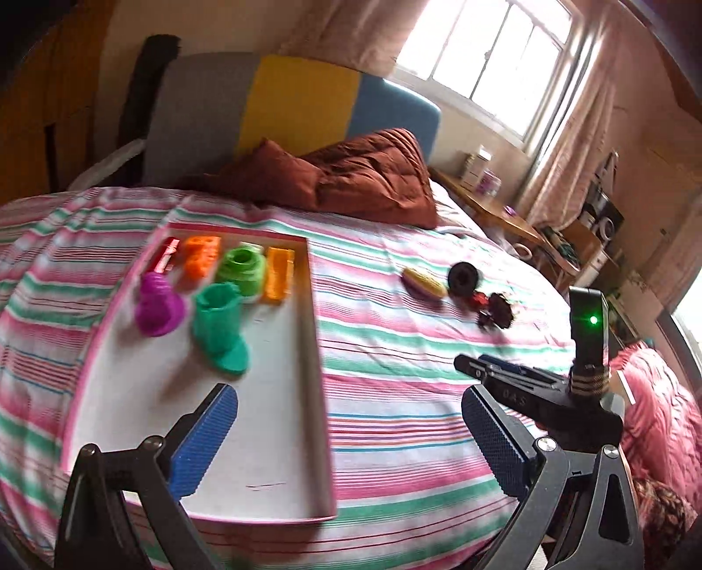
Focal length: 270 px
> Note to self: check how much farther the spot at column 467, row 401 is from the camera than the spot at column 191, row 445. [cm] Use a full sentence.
The camera's distance to the spot at column 467, row 401 is greater than its distance to the spot at column 191, row 445 by 3.5 cm.
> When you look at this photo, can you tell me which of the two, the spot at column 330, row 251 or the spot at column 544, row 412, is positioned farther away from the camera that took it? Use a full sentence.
Looking at the spot at column 330, row 251 and the spot at column 544, row 412, the one further back is the spot at column 330, row 251.
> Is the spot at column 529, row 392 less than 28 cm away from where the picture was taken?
Yep
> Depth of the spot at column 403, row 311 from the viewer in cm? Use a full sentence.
In camera coordinates, the spot at column 403, row 311 has a depth of 34.0 cm.
